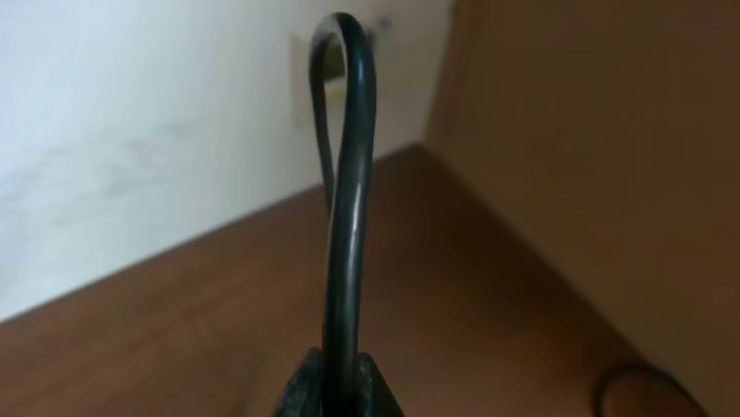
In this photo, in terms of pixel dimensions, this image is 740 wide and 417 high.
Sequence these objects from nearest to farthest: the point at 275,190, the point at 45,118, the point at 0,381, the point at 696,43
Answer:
1. the point at 45,118
2. the point at 696,43
3. the point at 0,381
4. the point at 275,190

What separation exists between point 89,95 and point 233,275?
0.917 ft

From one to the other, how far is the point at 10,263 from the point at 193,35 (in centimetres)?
31.6

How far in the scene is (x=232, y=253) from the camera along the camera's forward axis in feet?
2.031

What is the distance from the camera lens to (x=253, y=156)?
58.6 centimetres

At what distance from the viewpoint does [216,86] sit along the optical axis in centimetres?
48.4

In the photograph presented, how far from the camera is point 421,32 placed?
0.615 m

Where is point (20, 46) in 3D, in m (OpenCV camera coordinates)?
(-0.276, -0.128, 0.350)

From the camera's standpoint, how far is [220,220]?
0.633 m

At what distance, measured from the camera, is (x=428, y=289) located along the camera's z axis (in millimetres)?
617

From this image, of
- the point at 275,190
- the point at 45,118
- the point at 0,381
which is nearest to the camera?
the point at 45,118

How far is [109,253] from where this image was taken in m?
0.549

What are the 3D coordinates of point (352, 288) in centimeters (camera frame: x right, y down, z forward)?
(-0.3, 1.4, 8.1)

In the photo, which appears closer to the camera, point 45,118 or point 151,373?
point 45,118

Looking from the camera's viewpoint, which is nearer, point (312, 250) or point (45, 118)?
point (45, 118)

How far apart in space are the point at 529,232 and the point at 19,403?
2.150 ft

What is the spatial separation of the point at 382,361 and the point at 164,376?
24.8 centimetres

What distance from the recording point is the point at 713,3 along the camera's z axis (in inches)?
15.81

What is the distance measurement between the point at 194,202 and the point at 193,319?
0.478 feet

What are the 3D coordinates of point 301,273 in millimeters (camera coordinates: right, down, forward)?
(-91, 86, 612)

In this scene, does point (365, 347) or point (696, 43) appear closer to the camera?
point (696, 43)

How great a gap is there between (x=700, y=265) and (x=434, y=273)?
290 millimetres

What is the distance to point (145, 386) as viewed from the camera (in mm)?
497
